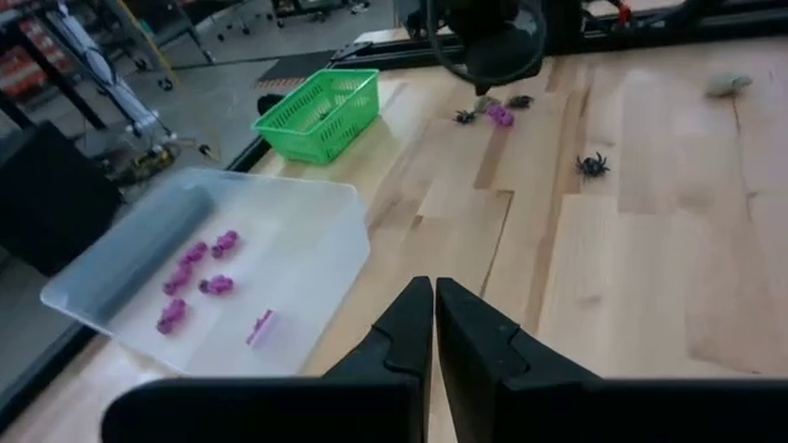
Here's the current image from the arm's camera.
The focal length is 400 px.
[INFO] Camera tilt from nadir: 48°
